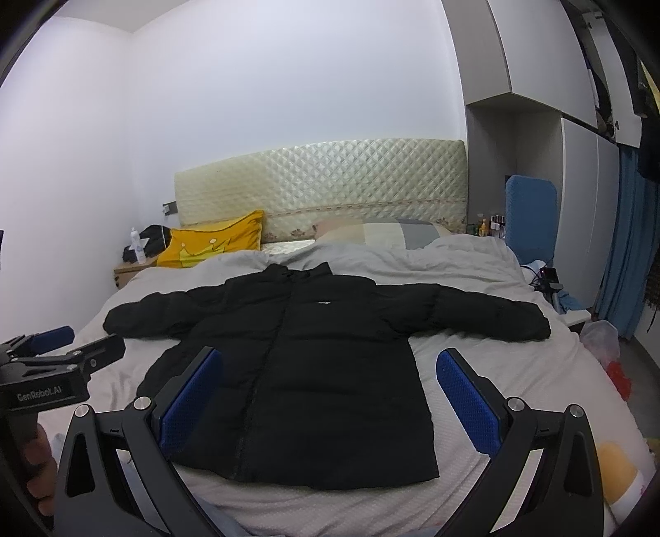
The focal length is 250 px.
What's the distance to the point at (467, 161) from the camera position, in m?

1.181 m

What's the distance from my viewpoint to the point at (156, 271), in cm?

106.1 cm

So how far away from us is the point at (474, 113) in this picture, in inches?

41.1 in

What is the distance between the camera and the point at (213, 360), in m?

0.100 m

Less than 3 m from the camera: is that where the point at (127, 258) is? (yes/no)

Yes

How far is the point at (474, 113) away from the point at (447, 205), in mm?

602 mm

